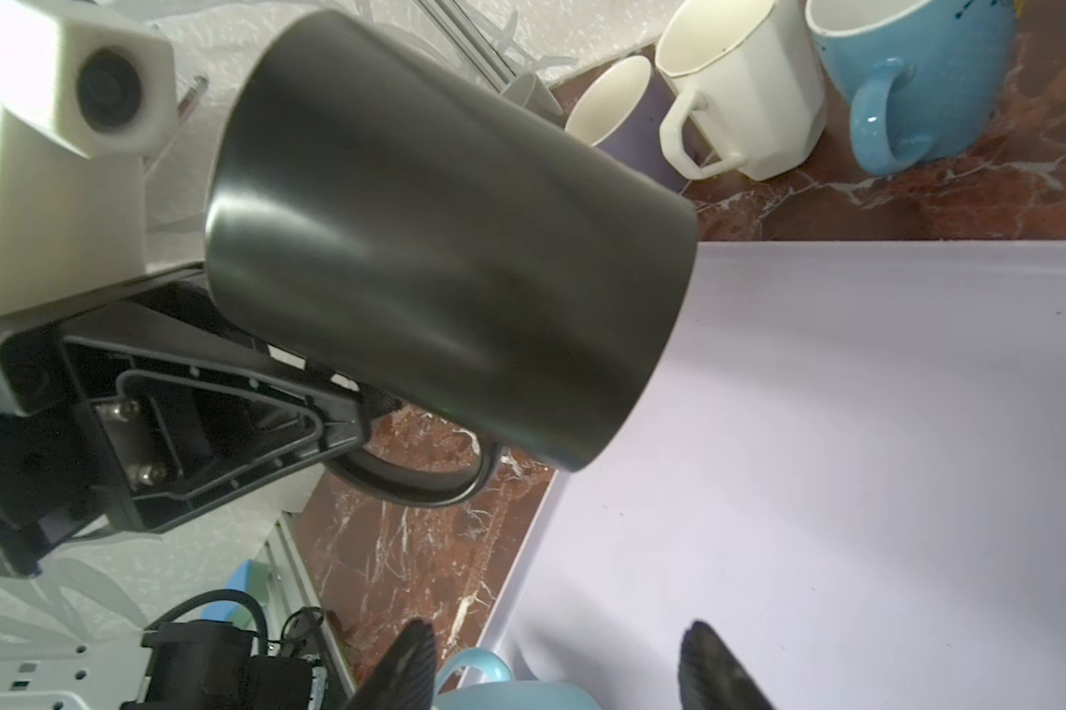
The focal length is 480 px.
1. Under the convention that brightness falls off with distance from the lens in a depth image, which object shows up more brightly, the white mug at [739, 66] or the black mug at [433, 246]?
the black mug
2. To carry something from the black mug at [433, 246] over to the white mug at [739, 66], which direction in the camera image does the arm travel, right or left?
right
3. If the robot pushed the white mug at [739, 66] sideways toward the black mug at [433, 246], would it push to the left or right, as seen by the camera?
left
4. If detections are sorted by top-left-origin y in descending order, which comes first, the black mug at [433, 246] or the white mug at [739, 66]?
the black mug
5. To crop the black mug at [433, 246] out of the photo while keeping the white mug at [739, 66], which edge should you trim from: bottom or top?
bottom
